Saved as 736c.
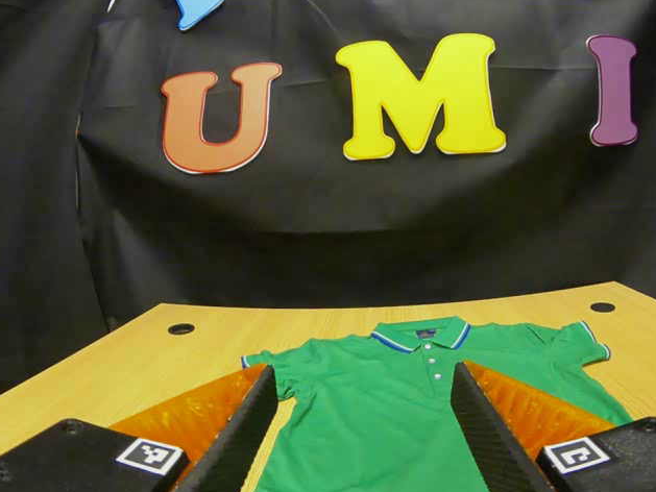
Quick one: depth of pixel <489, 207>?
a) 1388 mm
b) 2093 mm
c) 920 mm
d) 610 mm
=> d
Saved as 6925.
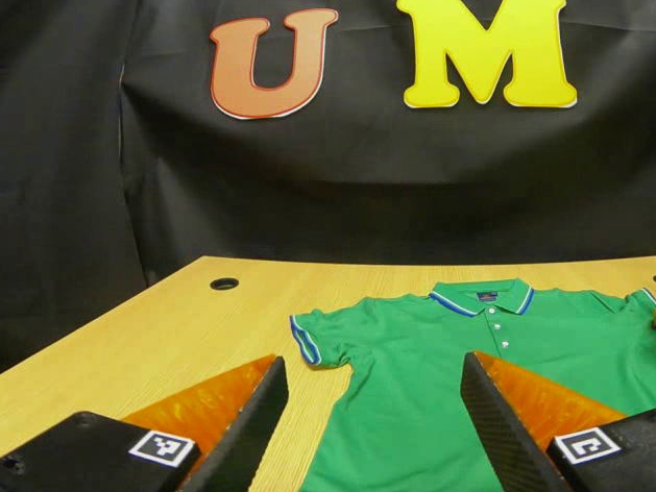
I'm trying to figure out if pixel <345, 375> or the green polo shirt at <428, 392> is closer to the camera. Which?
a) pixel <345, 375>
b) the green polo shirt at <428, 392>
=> b
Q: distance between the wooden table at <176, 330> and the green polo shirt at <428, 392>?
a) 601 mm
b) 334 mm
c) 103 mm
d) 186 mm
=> b
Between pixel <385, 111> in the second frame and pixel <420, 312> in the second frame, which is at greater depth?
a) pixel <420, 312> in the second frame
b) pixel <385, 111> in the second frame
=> b
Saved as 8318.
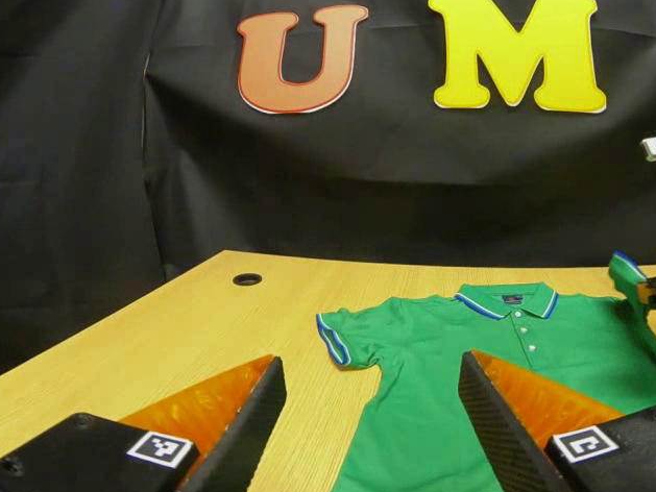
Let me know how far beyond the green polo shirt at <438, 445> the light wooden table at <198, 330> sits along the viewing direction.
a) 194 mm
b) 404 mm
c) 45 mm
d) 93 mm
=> a
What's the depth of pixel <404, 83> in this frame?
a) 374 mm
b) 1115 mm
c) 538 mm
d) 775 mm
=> c
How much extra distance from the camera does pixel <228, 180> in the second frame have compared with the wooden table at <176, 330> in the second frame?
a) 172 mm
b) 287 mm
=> b
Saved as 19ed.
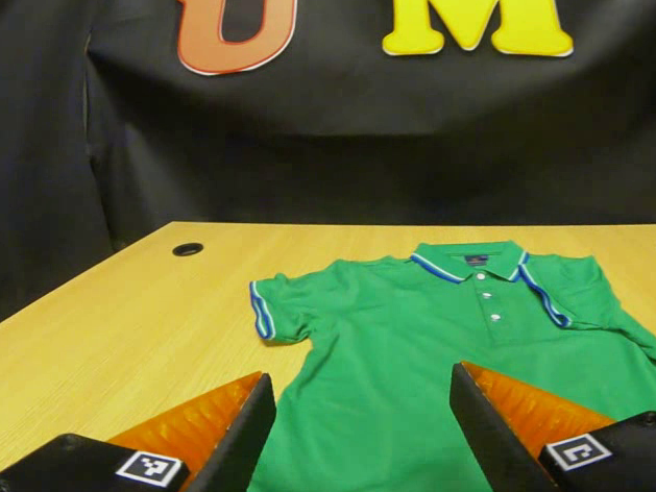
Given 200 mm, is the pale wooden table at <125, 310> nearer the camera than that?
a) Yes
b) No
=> b
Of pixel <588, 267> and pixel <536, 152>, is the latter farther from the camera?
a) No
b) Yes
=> b
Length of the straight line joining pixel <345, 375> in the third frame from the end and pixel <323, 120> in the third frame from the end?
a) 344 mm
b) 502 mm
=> b
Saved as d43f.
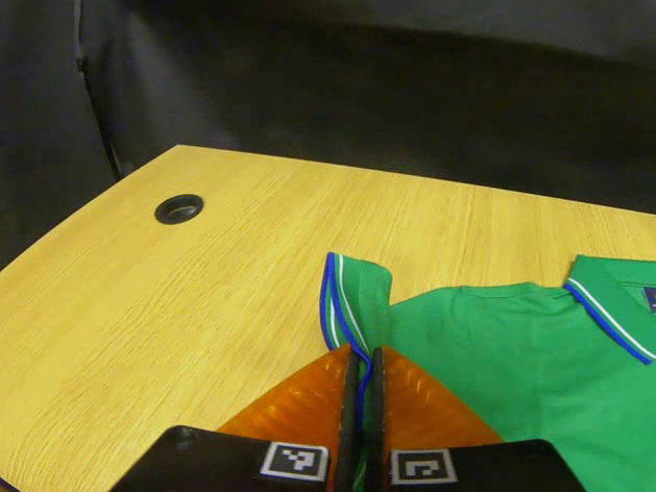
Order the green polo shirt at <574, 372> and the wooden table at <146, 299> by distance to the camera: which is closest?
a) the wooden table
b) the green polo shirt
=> b
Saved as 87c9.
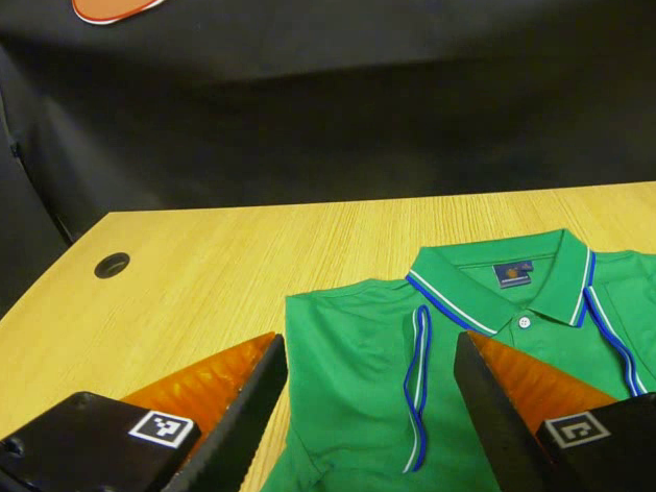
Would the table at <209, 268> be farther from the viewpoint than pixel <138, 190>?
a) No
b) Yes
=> a
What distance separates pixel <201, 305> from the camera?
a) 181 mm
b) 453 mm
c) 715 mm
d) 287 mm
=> d
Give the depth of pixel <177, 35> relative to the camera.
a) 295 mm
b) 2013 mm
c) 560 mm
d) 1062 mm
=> a
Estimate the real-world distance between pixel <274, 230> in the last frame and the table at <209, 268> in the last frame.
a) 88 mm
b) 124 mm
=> a
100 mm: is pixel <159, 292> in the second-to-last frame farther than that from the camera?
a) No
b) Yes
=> b
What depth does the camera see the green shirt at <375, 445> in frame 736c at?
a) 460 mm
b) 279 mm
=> b
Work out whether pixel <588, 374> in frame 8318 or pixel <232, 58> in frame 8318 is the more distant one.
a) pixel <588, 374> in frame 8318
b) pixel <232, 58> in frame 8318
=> b
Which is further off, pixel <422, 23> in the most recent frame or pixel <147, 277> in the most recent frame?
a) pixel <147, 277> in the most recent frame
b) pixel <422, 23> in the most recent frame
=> a
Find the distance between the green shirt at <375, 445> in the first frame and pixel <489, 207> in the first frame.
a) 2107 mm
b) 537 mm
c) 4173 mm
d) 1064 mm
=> b
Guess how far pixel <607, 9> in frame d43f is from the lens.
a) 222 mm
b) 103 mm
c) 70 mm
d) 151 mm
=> d
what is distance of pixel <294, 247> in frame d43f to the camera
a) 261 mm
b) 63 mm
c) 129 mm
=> a
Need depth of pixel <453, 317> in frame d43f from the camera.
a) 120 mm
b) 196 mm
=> b
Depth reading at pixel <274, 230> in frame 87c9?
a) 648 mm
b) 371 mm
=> b
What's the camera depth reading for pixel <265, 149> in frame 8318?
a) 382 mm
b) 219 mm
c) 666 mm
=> c
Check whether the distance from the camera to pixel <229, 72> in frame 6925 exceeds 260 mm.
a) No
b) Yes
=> b
